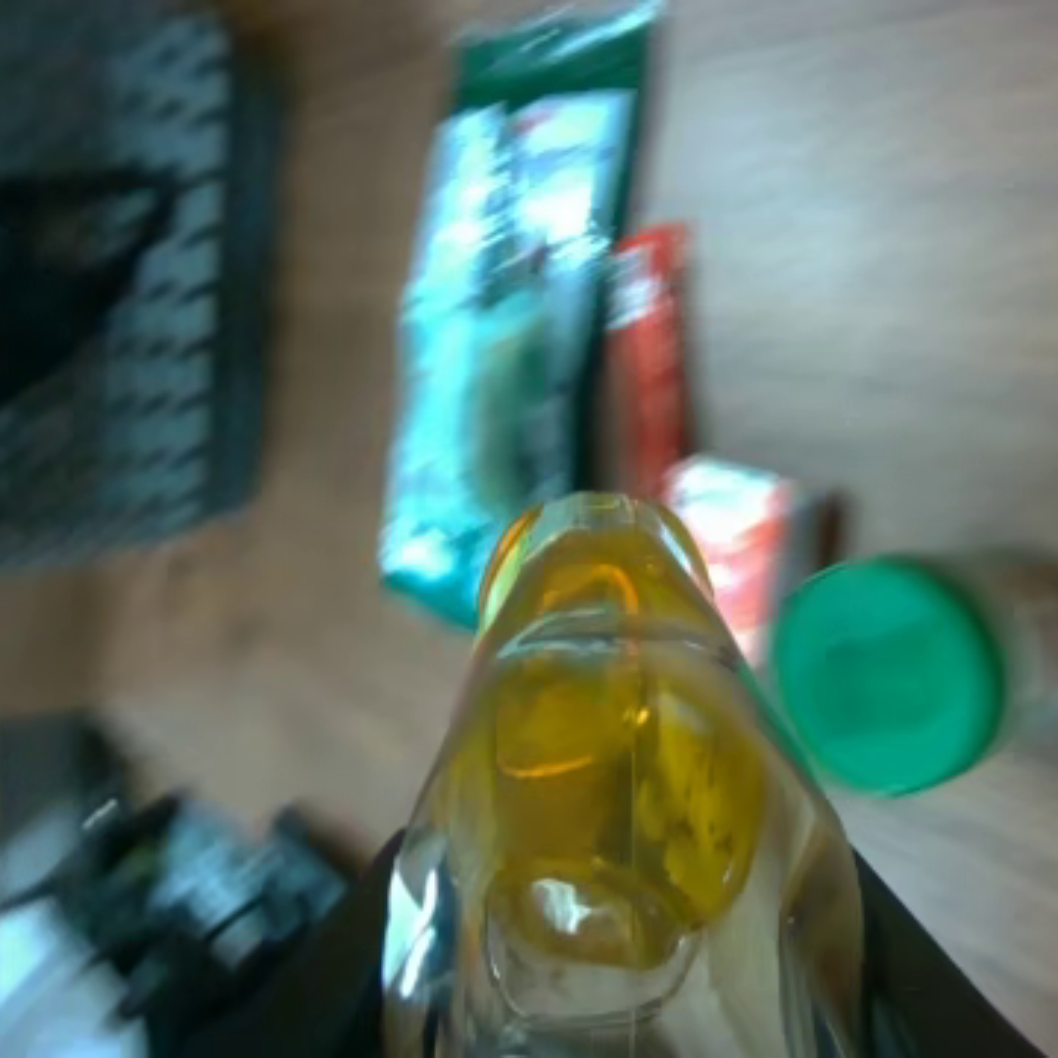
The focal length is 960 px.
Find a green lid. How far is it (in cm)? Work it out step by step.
Location: (889, 656)
Edge pixels: (854, 563), (928, 783)
Size in the image = √((928 - 854)² + (783 - 563)²) = 232 px
Physical size ≈ 6.1 cm
Depth = focal length × physical size / size in the image = 960 × 6.1 / 232 = 25.2 cm
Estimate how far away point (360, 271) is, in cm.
57.4
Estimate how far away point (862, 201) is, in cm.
34.5
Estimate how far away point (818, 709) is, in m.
0.271
